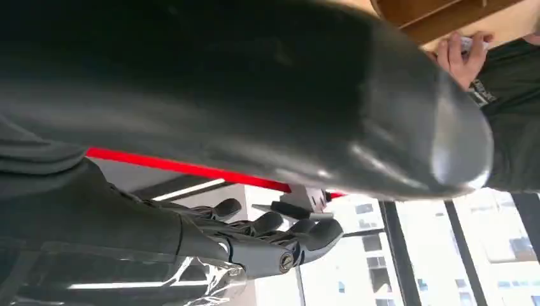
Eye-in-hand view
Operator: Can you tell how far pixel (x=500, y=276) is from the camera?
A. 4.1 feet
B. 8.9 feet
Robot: B
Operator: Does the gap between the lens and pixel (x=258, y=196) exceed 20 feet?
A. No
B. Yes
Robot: A
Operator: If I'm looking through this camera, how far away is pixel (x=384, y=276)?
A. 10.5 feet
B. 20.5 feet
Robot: A
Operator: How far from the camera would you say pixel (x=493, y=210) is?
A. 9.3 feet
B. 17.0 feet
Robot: A
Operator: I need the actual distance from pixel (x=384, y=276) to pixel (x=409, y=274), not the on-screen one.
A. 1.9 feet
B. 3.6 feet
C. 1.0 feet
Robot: C
